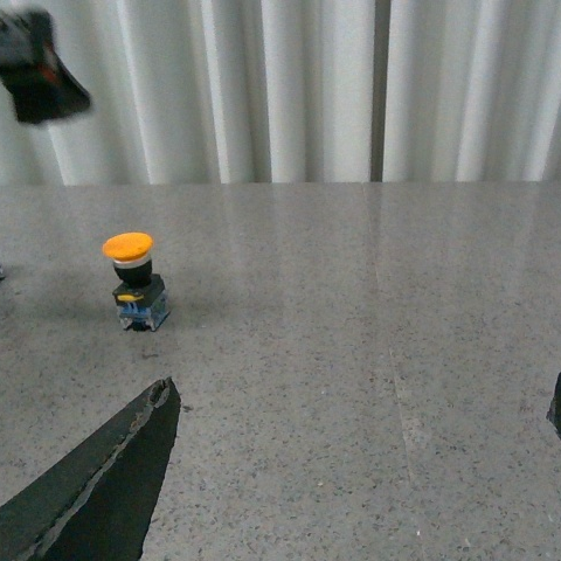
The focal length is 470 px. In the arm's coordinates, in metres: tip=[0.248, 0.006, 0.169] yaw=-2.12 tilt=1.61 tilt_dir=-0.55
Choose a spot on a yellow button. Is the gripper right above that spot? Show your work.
Yellow button: pixel (133, 282)
Where the gripper would land: below the image
Error right in the image: about -0.156 m
Error up in the image: about 0.247 m
Image right, in the arm's axes = (cos(yaw), sin(yaw)) = (cos(-2.12), sin(-2.12)) = (-0.522, -0.853)
Image up, in the arm's axes = (-sin(yaw), cos(yaw)) = (0.853, -0.522)
Move = error right * image right + error up * image up = -0.156 * (-0.522, -0.853) + 0.247 * (0.853, -0.522) = (0.292, 0.004) m
Target = tip + move = (0.248, 0.006) + (0.292, 0.004) = (0.540, 0.010) m
Distance to move = sqrt(0.292^2 + 0.004^2) = 0.292 m
Lined up (within 0.02 m)? 0.292 >= 0.02, so no
